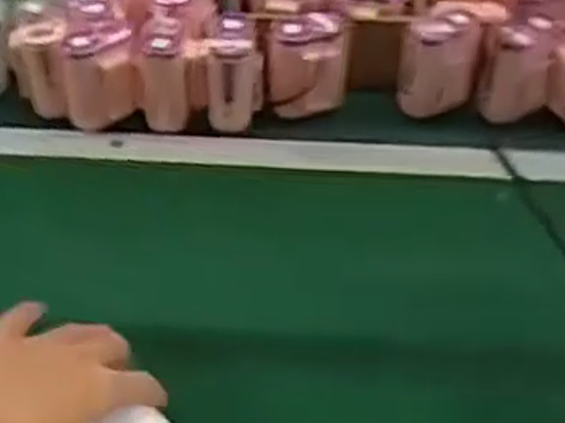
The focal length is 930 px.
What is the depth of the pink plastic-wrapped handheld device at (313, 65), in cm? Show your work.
Endpoints: (308, 12), (308, 117)
Actual size ≈ 9.4 cm
Apparent size = 117 − 12 = 105 px
Distance from the camera = focal length × actual size / apparent size = 930 × 9.4 / 105 = 83.3 cm
